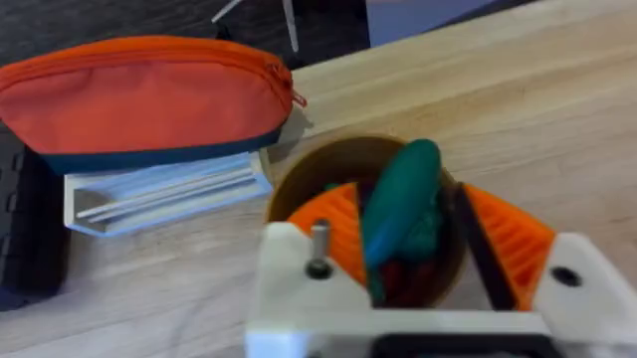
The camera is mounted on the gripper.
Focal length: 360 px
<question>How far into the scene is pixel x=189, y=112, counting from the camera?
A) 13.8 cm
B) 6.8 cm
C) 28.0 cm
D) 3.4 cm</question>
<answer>C</answer>
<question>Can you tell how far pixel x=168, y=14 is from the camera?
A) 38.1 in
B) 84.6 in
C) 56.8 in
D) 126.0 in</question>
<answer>C</answer>
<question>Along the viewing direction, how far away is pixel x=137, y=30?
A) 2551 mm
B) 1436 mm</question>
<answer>B</answer>
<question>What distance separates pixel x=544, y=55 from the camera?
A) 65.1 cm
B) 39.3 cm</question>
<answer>B</answer>
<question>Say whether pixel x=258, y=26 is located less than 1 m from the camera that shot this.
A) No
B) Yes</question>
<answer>A</answer>
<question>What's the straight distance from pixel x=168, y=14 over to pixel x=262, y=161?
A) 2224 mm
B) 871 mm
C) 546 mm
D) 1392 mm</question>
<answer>D</answer>
